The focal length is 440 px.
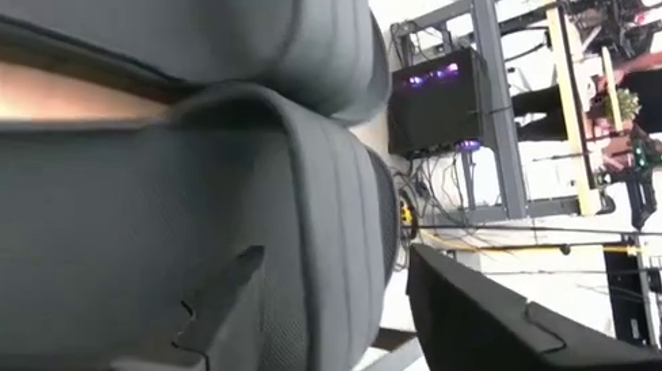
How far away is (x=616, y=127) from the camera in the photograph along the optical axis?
218.6cm

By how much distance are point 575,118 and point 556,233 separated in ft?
2.159

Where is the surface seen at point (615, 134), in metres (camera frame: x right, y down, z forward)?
(1.363, -0.245, 2.232)

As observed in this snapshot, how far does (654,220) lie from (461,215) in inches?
37.31

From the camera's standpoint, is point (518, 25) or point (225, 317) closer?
point (225, 317)

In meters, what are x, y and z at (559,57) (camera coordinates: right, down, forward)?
(1.047, -0.592, 2.116)

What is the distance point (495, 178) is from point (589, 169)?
45.9cm

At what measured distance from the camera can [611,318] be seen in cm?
222.0

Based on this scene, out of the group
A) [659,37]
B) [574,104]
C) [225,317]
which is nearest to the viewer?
[225,317]

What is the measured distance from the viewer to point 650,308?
2.013 metres

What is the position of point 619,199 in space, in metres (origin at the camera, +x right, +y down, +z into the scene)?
(1.474, 0.074, 2.376)

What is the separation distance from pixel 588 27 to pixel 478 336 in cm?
262.1

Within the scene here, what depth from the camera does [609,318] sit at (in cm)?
222.4

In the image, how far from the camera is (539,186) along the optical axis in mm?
2373

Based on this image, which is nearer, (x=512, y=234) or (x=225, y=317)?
(x=225, y=317)

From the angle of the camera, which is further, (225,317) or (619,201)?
(619,201)

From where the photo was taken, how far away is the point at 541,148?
2.385 metres

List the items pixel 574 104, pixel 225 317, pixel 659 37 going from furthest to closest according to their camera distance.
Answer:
pixel 659 37, pixel 574 104, pixel 225 317

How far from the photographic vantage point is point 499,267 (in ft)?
8.322

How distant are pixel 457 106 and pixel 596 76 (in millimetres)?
691

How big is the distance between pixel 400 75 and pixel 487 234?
1019 millimetres

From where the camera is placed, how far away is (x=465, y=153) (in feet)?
8.463

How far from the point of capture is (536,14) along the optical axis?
2.403 m
